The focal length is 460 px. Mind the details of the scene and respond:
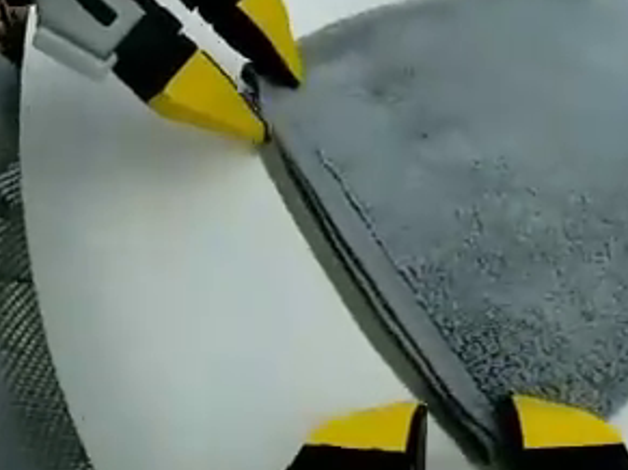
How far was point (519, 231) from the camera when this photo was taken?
138mm

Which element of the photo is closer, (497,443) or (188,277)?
(497,443)

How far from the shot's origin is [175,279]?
0.495 feet

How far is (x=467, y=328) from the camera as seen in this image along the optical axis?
12.5 centimetres

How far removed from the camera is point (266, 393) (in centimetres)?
12.9

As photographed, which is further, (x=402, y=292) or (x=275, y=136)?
(x=275, y=136)

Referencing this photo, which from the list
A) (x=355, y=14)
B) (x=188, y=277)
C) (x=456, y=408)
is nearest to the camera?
(x=456, y=408)

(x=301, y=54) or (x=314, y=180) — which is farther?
(x=301, y=54)

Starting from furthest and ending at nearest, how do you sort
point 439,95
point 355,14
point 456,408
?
point 355,14 → point 439,95 → point 456,408

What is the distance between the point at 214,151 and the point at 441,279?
0.326 ft

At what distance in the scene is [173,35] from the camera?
0.14 m

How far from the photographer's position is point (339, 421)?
0.326ft

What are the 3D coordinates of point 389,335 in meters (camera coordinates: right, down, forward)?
(0.022, 0.030, 0.134)

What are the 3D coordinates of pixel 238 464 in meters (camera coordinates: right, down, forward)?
(-0.026, 0.065, 0.120)

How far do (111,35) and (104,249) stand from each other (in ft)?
0.24

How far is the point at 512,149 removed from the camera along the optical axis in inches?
6.06

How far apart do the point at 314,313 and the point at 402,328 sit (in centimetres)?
2.8

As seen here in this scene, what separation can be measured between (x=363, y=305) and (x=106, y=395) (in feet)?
0.30

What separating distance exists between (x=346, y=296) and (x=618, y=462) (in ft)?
0.30

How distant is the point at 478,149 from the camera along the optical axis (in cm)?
15.6

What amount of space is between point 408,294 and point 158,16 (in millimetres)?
125

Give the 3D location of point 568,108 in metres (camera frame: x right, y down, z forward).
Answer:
(0.103, -0.052, 0.161)

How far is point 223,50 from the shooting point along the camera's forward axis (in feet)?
0.68
